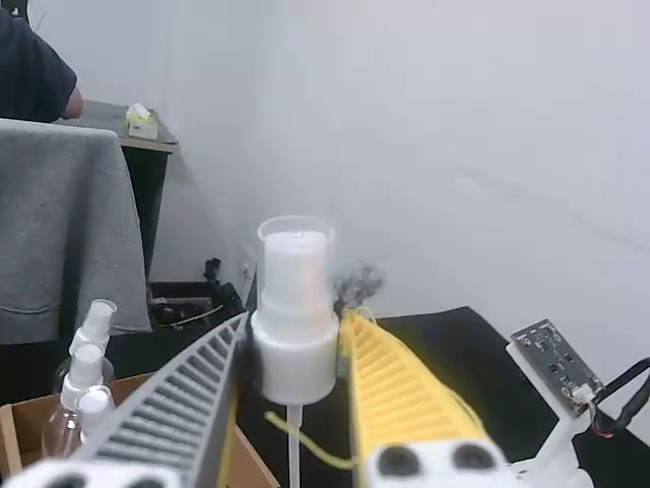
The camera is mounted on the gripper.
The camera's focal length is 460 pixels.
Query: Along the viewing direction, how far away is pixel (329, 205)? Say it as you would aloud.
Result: One hundred twenty-four centimetres
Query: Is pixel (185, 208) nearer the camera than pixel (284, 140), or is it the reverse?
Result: Pixel (284, 140)
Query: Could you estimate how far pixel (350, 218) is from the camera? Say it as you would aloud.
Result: One hundred seventeen centimetres
